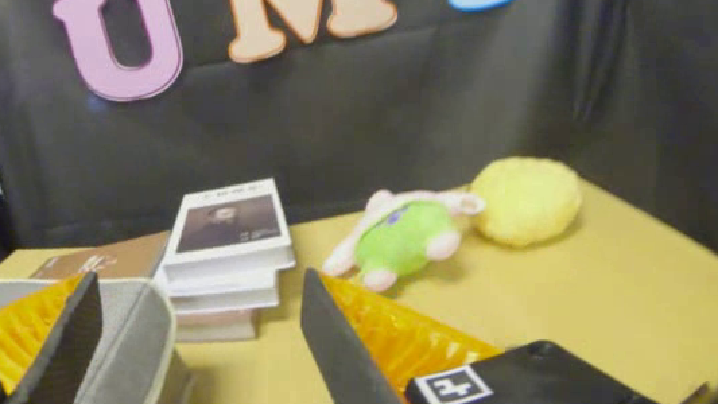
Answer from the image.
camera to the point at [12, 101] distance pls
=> That's 809 mm.
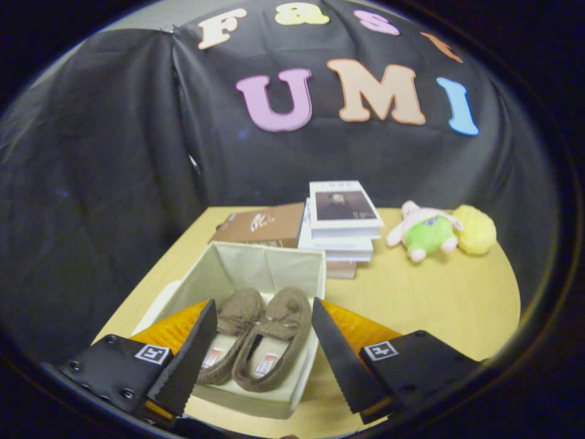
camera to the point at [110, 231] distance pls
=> That's 453 mm.
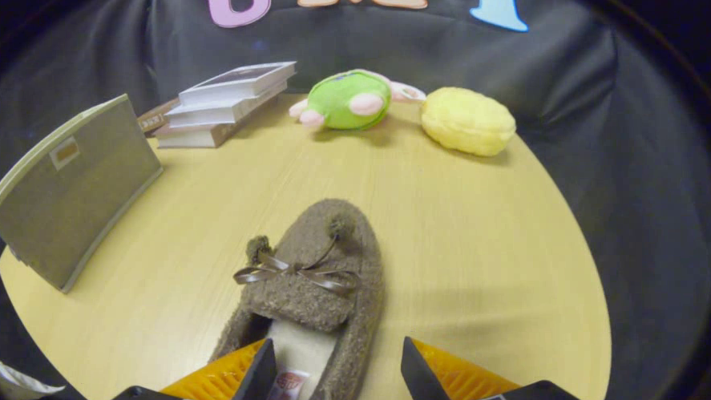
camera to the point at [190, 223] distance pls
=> That's 281 mm.
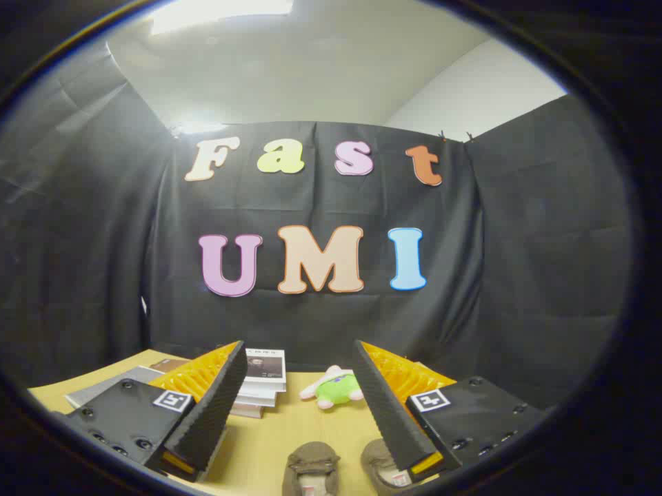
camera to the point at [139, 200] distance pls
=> That's 796 mm.
